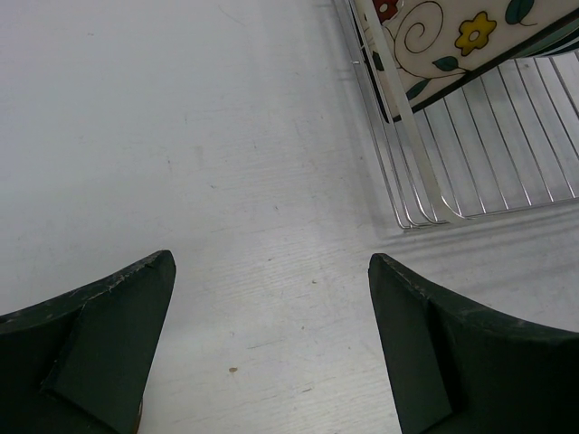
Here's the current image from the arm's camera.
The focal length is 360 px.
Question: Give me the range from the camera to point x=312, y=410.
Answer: Around 30.5 cm.

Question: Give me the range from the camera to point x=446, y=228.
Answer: Around 38.1 cm.

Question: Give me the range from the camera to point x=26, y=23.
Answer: Around 36.3 cm.

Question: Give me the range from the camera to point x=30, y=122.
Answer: Around 33.4 cm.

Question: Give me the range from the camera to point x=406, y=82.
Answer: Around 35.2 cm.

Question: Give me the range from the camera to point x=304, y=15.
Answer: Around 43.0 cm.

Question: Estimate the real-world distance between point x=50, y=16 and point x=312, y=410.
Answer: Around 47.0 cm.

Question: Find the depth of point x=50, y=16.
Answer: Around 36.9 cm.

